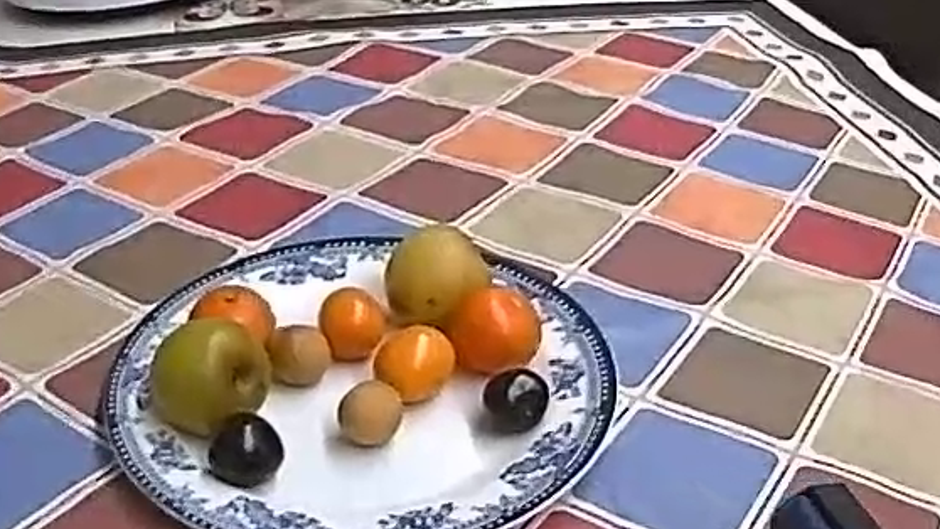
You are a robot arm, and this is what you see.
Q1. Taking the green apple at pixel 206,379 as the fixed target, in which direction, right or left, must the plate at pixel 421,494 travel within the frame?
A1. Left

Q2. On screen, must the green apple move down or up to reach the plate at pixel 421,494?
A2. Down

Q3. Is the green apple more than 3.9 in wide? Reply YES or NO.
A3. NO

